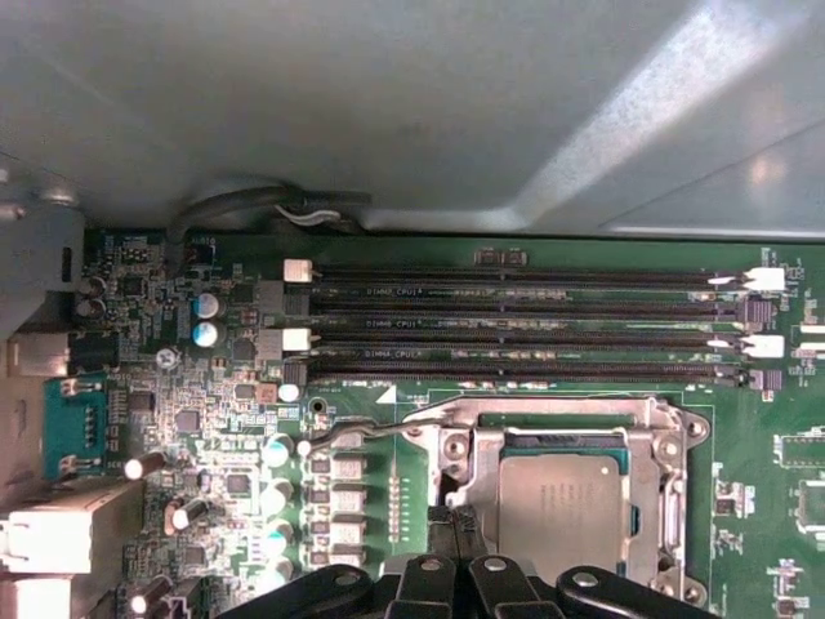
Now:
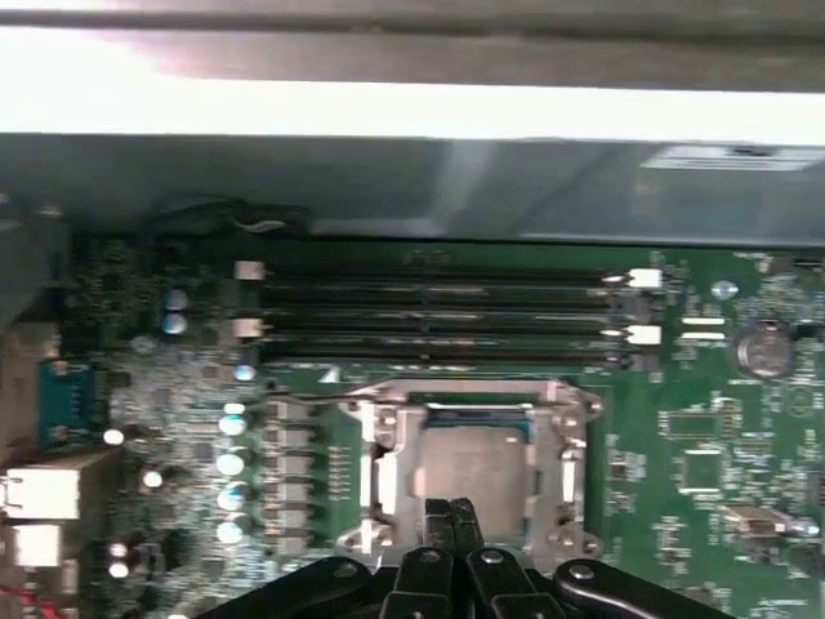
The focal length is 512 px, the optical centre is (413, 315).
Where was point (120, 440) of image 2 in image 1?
[141, 472]
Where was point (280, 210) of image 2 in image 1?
[336, 199]
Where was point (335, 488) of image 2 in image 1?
[395, 527]
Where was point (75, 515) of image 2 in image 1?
[89, 565]
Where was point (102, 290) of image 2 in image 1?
[117, 295]
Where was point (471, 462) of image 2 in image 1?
[557, 497]
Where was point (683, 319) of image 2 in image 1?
[801, 327]
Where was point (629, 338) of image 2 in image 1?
[749, 350]
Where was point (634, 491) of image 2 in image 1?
[743, 530]
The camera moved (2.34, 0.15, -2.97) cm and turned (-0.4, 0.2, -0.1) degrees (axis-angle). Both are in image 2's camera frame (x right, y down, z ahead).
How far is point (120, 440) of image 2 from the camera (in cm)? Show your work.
Match in image 1: (141, 472)
Lens distortion: small
Without the rotation = (141, 472) rotated by (0.4, -0.2, 0.1) degrees = (139, 468)
Disparity in y = 468 - 440 = 28 px
Pixels from centre = 468 - 315 = 153 px
Depth = (focal length * move down - pixels from centre * move ahead) / disparity = (512 * 0.15 - 153 * (-2.97)) / 28 = (76.8 - (-454.41)) / 28 = 531.21 / 28 = 19.0 cm
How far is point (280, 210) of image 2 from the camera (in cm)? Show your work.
Match in image 1: (336, 199)
Lens distortion: small
Without the rotation = (336, 199) rotated by (0.4, -0.2, 0.1) degrees = (334, 195)
Disparity in x = 334 - 280 = 54 px
Pixels from centre = 334 - 413 = -79 px
Depth = (focal length * move right - pixels from centre * move ahead) / disparity = (512 * 2.34 - (-79) * (-2.97)) / 54 = (1198.08 - 234.63) / 54 = 963.45 / 54 = 17.8 cm
